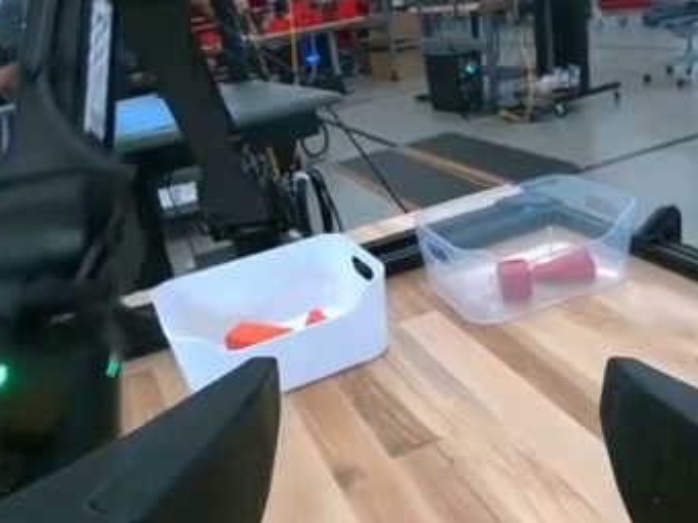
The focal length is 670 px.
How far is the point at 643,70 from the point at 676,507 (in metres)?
5.93

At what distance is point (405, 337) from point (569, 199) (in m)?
0.28

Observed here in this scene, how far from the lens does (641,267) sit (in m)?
0.69

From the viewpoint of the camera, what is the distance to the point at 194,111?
574mm

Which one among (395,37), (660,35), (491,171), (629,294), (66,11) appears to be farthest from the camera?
(660,35)

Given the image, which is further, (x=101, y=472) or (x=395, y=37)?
(x=395, y=37)

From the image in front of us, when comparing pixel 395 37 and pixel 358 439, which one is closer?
pixel 358 439

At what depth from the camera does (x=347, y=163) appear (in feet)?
14.34

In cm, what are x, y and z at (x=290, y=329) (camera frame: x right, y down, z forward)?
(-5.3, 6.3, 61.4)

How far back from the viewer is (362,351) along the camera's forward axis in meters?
0.60

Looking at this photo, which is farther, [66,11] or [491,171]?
[491,171]

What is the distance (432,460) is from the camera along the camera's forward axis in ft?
1.54

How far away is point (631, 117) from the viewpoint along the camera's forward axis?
443.8 cm

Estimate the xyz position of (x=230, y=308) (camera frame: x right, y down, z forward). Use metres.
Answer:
(-0.117, 0.048, 0.671)

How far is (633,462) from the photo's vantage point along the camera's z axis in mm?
91

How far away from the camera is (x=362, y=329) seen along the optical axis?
59.3cm

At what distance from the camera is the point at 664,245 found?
69.2 centimetres

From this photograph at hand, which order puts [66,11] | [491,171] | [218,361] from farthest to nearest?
[491,171] → [218,361] → [66,11]

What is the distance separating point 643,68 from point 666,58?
32.9 cm

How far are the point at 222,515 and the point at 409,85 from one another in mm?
5604

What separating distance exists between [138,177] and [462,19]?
4327mm

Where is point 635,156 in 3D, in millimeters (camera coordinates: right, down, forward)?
(1633, -595, 3716)

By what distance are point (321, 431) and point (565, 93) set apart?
482.1 cm
